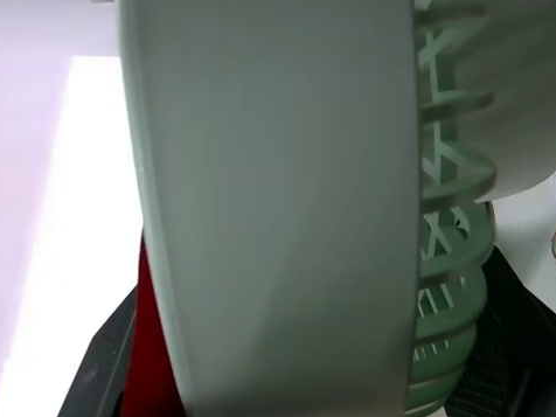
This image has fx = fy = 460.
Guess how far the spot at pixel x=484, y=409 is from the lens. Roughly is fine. 6 cm
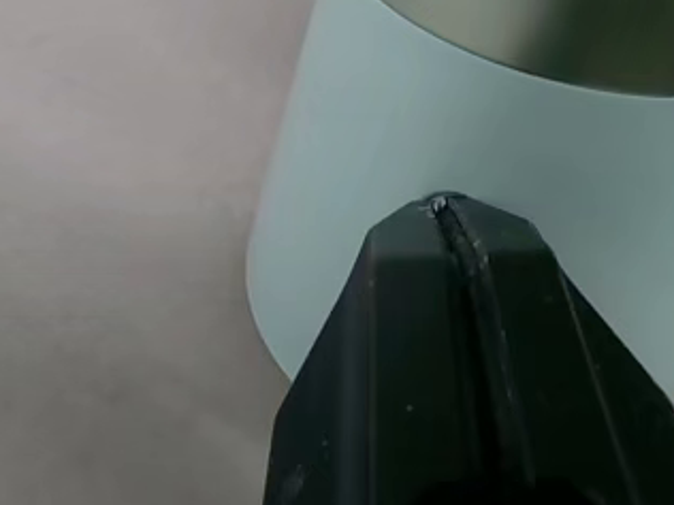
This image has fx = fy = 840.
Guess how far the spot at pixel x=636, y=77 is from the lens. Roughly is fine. 9 cm
